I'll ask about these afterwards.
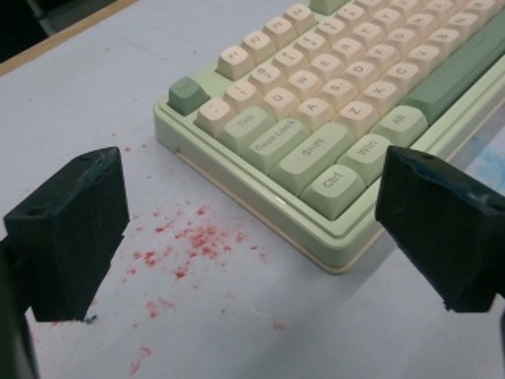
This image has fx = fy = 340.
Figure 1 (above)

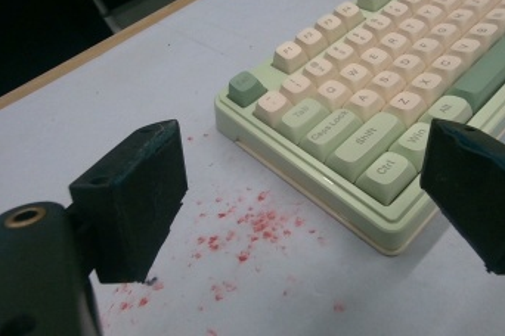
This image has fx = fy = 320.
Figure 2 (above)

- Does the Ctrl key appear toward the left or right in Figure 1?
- Right.
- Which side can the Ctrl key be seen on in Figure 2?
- Right.
